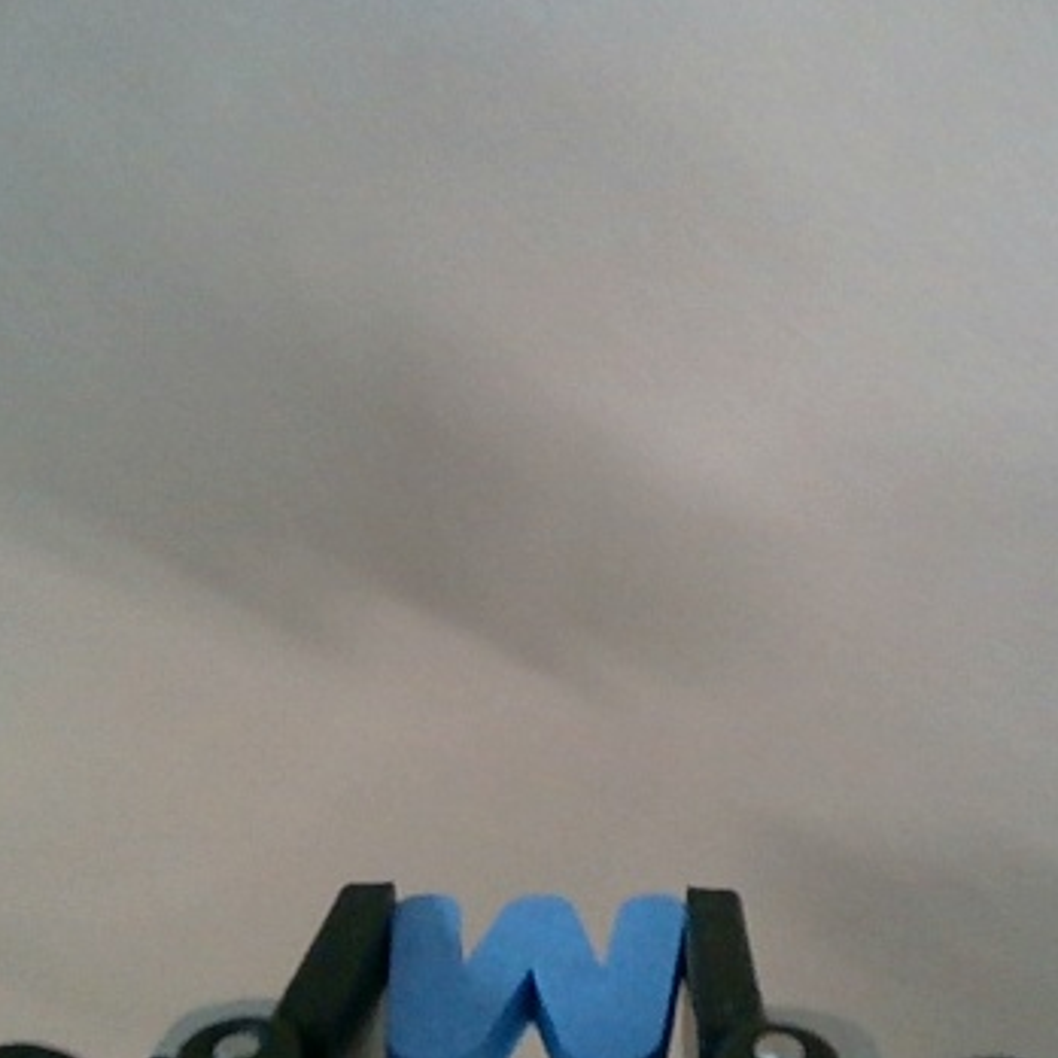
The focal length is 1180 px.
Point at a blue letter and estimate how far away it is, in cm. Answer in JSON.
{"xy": [457, 1013], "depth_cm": 13.2}
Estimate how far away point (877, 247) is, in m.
0.21
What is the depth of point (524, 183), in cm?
21.4
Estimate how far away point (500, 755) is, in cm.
25.3
